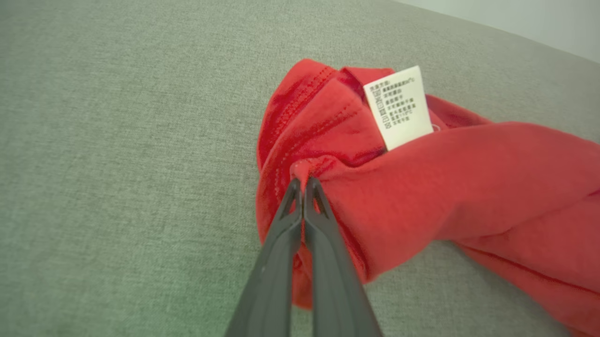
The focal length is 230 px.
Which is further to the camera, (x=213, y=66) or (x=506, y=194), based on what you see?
(x=213, y=66)

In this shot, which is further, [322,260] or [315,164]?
[315,164]

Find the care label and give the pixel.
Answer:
(398, 107)

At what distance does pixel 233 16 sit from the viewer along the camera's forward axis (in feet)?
0.62

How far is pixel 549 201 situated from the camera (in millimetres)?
102

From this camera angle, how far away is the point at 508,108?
0.19 meters

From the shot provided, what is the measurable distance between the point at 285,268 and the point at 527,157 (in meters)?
0.13

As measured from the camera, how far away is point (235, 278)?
4.09 inches

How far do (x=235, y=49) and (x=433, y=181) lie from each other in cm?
16.1

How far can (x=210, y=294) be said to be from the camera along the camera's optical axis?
100 mm

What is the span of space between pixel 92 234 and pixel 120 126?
0.200 feet

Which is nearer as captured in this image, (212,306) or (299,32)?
(212,306)

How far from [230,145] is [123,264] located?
0.253ft

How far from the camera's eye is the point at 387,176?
10.7cm

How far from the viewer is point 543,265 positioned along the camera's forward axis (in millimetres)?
106

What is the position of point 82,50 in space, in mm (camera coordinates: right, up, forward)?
(-152, 89, 147)

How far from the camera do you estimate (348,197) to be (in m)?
0.11

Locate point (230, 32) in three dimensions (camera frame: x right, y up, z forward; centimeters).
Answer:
(-5.6, 11.6, 17.7)
